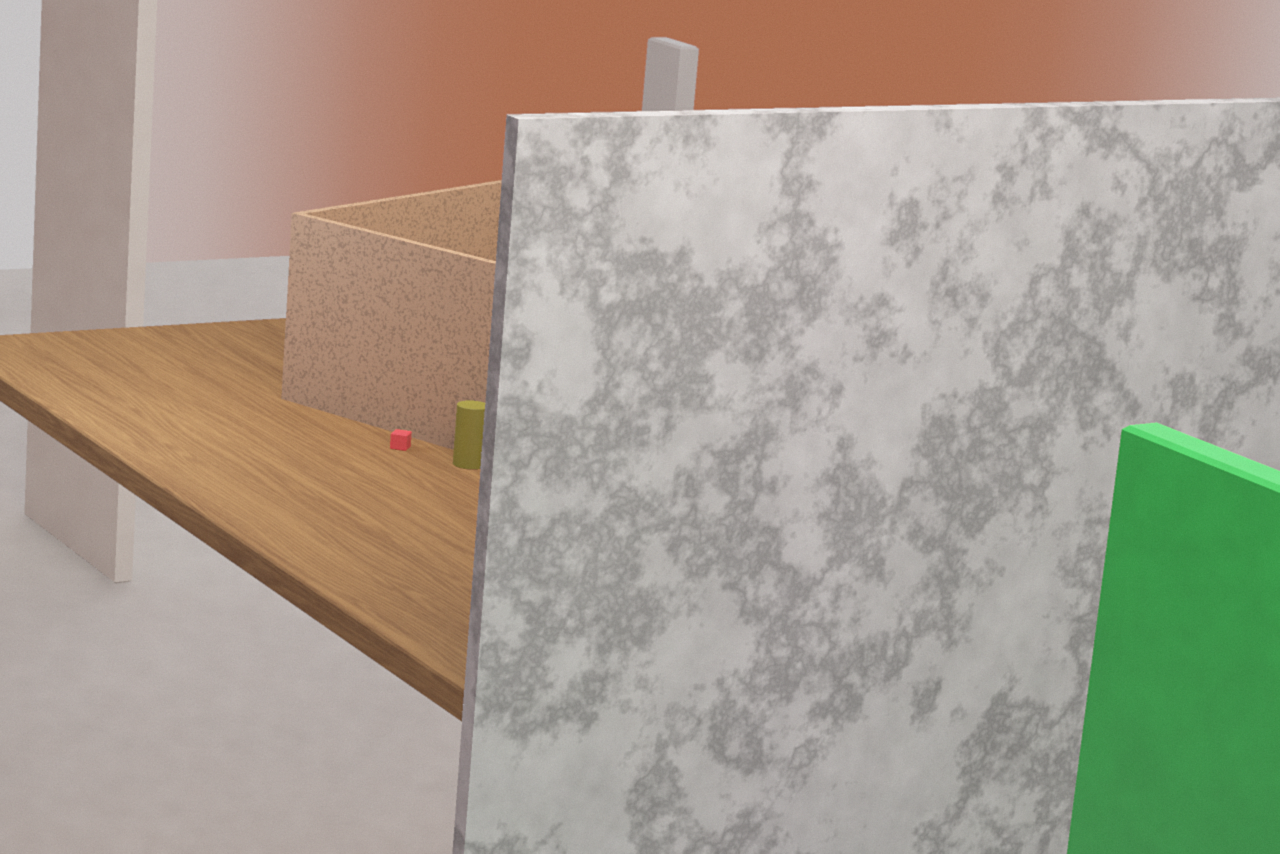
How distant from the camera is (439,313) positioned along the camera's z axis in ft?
11.25

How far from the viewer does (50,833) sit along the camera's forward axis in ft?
15.00

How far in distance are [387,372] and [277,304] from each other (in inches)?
176.06

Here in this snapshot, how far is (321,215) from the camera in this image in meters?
3.56

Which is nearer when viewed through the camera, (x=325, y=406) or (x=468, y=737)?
(x=468, y=737)

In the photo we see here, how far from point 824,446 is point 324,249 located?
0.91m

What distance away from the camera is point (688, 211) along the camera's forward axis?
2657 millimetres

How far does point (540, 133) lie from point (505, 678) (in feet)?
1.57

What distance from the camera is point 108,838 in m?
4.57

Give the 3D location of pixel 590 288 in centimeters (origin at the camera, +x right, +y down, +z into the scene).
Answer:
(-4.2, -11.7, 262.4)

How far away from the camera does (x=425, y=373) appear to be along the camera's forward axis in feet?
11.34

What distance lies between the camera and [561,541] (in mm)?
2678

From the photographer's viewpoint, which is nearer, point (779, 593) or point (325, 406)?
point (779, 593)

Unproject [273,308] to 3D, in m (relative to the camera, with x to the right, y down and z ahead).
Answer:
(-0.929, -0.300, 7.863)

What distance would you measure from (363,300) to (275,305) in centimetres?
444.8

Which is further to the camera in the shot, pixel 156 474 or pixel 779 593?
pixel 156 474

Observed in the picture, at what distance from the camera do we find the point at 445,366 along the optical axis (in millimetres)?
3436
